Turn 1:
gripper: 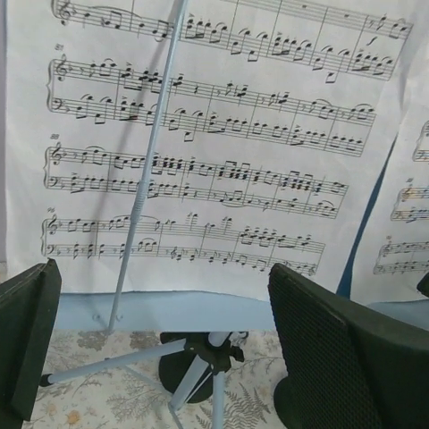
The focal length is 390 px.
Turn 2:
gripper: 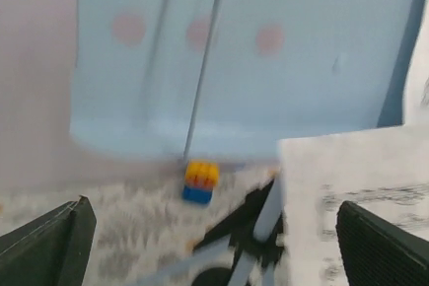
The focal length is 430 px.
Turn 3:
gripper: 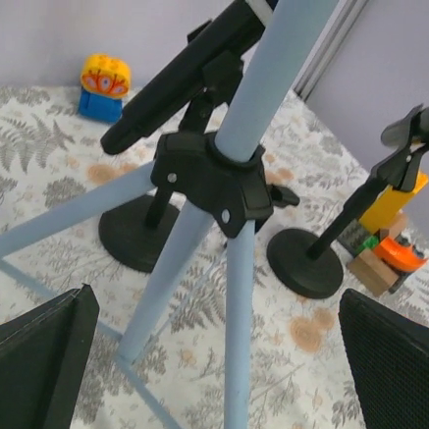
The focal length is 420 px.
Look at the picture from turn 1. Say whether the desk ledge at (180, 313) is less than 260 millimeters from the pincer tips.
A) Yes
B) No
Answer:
A) Yes
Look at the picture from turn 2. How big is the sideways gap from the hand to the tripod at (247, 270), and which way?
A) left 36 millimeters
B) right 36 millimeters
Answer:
B) right 36 millimeters
